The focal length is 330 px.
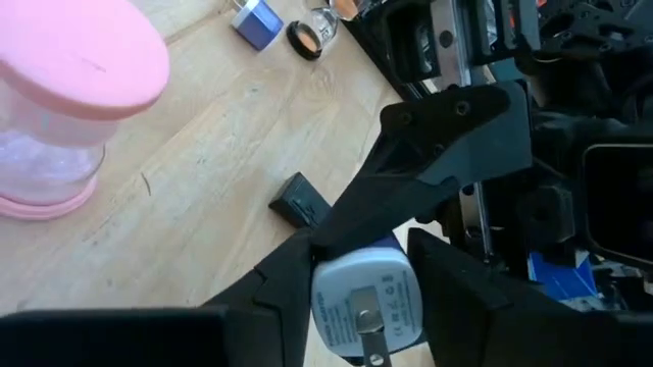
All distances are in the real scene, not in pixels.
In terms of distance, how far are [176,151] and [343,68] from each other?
269mm

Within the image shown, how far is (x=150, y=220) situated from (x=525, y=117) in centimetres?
17.6

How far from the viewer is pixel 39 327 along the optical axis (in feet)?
0.116

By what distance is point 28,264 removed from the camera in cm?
13.2

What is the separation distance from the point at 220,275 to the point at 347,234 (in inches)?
4.97

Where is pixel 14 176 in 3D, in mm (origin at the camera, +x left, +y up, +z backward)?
(119, 4, -124)

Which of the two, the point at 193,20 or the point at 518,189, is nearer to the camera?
the point at 518,189

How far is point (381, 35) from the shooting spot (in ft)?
1.536

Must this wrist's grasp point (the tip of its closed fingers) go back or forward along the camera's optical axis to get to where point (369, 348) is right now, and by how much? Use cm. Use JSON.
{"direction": "back", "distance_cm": 2.6}

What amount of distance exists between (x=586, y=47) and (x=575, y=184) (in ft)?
0.349

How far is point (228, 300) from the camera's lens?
61 millimetres

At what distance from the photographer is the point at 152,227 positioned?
6.80 inches

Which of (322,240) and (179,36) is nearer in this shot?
(322,240)

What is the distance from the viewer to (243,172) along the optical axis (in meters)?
0.232

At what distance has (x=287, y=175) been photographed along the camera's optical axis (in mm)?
263

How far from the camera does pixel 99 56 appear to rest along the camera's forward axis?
0.085 metres

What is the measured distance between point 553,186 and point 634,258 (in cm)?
3.8

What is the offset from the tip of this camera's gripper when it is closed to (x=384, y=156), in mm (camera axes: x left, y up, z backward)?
(-10, 29, -11)

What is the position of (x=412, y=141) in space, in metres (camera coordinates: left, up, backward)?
(-0.033, 0.018, -0.129)

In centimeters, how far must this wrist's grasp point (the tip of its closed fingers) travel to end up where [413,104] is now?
6.1

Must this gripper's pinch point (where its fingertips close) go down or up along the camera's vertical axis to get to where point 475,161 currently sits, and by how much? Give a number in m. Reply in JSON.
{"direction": "up", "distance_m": 0.027}

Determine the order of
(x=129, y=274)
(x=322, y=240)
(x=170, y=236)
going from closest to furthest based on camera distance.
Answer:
(x=322, y=240)
(x=129, y=274)
(x=170, y=236)

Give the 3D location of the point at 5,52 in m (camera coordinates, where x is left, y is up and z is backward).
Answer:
(0.070, 0.029, -0.071)

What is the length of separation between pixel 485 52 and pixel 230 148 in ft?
0.555

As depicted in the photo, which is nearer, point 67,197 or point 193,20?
point 67,197

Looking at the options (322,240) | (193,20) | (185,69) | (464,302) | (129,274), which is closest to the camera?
(464,302)

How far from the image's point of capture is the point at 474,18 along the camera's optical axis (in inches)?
4.85
